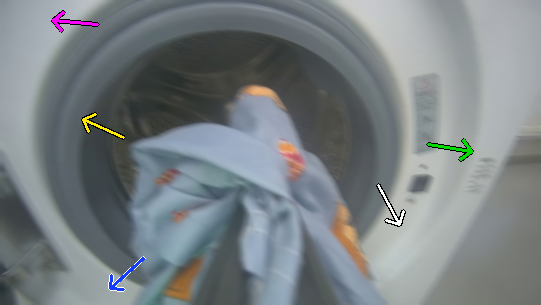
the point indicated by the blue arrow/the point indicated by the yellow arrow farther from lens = point indicated by the blue arrow
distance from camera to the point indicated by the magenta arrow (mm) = 104
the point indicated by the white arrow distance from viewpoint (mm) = 244
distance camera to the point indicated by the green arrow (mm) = 197
